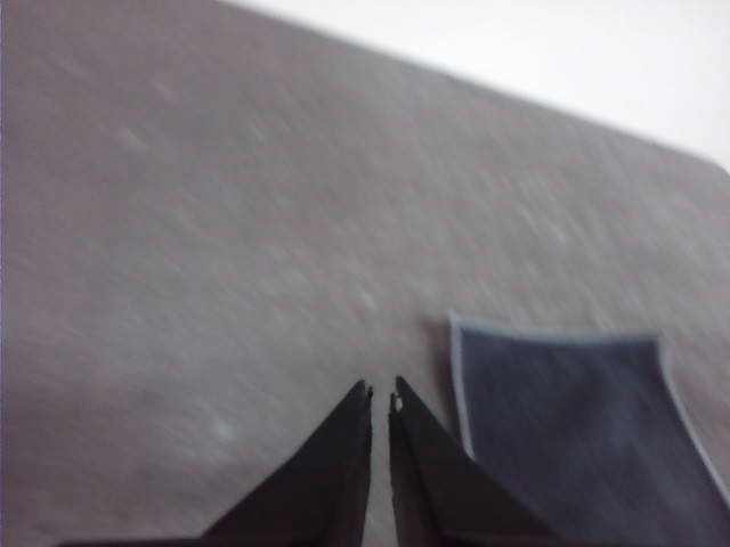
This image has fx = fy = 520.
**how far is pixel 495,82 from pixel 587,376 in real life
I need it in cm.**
~47.2 centimetres.

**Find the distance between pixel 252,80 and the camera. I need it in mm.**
~508 millimetres.

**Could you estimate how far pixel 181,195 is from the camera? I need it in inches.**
~15.0 inches.

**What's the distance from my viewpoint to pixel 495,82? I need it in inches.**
~29.6 inches.

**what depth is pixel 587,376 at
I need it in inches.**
~17.9 inches.

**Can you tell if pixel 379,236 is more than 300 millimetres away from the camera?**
Yes.

